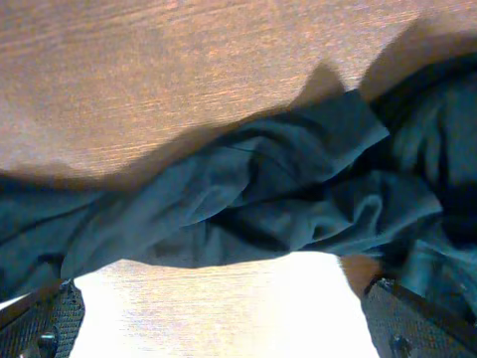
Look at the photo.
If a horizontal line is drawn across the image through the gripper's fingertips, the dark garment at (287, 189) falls above it.
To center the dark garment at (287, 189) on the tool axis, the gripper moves 5 centimeters right and 4 centimeters down.
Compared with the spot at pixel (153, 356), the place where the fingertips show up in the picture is higher.
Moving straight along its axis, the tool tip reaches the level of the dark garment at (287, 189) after 16 centimeters.
